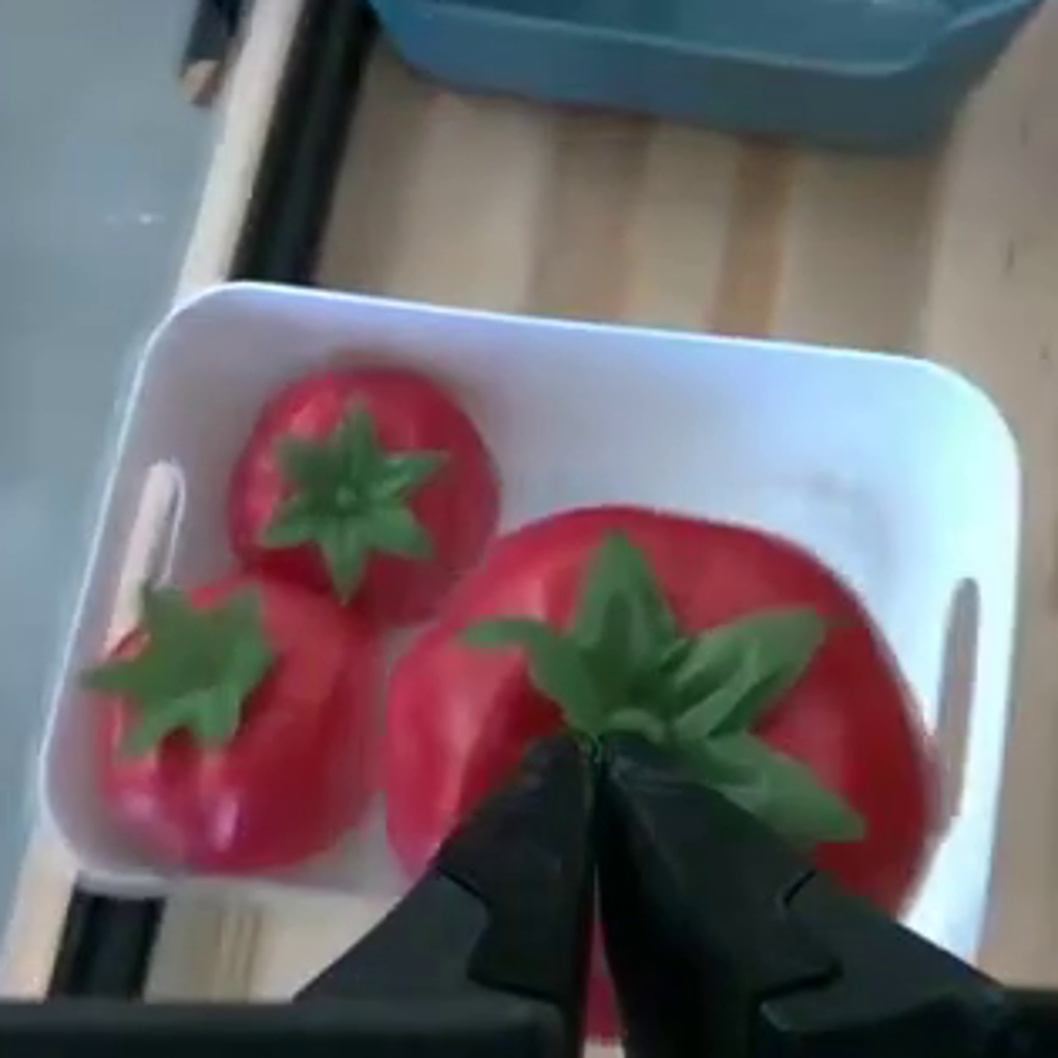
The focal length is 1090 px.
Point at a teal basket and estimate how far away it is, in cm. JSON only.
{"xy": [841, 65], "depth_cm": 26.0}
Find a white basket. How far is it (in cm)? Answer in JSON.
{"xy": [834, 448], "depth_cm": 26.1}
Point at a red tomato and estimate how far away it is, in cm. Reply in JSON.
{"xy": [468, 707], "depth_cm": 11.7}
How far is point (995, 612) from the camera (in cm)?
21.2
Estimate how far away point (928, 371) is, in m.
0.22
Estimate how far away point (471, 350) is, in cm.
24.8
